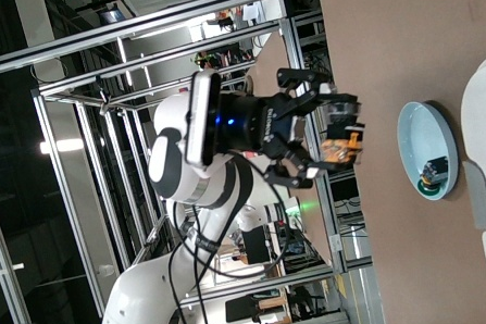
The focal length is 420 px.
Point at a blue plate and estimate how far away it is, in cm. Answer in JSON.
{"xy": [419, 154], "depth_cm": 79.5}
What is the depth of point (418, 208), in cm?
88.5
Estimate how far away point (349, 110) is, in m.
0.499
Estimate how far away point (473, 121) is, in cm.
36.1
